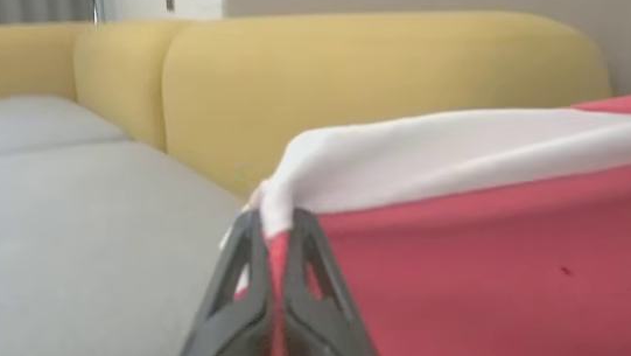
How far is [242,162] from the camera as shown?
1183mm

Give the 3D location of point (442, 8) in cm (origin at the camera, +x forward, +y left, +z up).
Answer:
(110.3, -24.0, 32.2)

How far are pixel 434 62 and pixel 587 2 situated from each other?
0.307 metres

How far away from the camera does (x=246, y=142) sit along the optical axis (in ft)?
3.788

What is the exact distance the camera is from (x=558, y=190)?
0.456ft

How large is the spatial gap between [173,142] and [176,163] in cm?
24.4

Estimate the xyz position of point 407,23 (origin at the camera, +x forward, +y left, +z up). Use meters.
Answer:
(0.810, -0.128, 0.216)

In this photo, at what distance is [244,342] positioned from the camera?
0.076m

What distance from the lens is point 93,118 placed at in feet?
6.460

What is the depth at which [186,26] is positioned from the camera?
160.0 centimetres

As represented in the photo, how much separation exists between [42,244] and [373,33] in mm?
579

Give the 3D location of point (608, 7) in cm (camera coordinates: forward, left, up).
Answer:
(84.2, -41.9, 24.5)

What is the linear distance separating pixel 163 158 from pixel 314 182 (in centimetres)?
133.2

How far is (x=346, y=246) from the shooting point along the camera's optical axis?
0.413 feet

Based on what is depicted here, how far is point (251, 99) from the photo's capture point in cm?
111.8

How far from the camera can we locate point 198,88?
1.356 metres

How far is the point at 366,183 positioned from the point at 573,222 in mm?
54
